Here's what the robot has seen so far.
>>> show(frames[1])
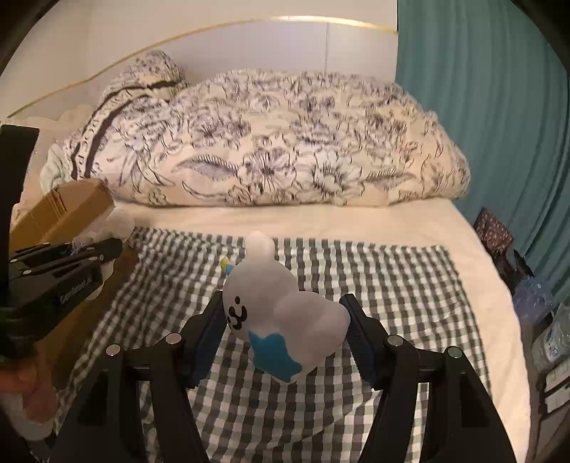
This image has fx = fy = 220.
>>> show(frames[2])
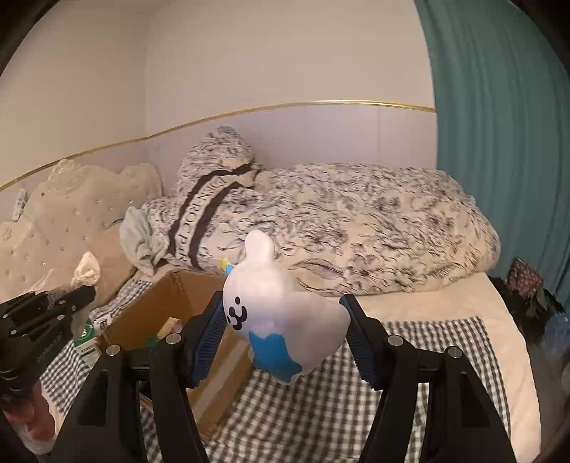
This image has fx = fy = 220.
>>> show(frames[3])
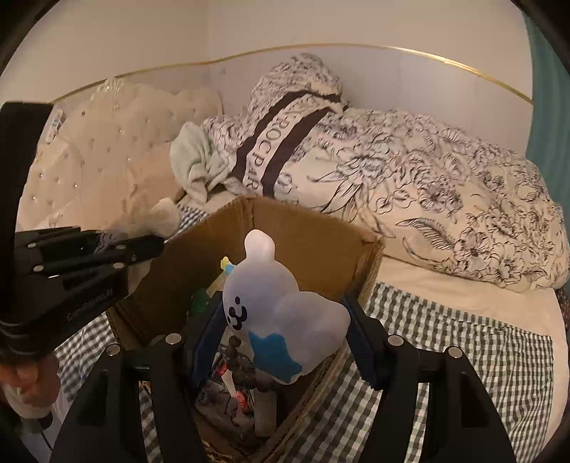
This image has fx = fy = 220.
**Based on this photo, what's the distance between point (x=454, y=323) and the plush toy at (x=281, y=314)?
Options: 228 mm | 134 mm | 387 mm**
387 mm

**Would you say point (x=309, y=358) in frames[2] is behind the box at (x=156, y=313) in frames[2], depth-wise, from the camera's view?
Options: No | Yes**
No

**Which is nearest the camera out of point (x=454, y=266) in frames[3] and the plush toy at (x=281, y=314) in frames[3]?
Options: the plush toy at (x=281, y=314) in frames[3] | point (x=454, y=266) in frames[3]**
the plush toy at (x=281, y=314) in frames[3]

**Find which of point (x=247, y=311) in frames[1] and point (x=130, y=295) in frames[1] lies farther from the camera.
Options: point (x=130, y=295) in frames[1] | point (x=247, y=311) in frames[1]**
point (x=130, y=295) in frames[1]

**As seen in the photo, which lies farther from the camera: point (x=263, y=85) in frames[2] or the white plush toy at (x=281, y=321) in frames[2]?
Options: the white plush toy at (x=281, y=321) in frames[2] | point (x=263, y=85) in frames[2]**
point (x=263, y=85) in frames[2]

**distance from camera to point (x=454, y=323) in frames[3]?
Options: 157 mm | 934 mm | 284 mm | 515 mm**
284 mm

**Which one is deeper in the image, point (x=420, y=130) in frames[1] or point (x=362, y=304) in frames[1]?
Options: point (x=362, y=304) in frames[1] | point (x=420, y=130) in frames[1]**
point (x=420, y=130) in frames[1]

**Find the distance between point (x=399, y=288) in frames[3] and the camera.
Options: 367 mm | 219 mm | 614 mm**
367 mm

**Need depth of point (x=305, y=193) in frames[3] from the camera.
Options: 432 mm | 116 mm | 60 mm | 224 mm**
432 mm

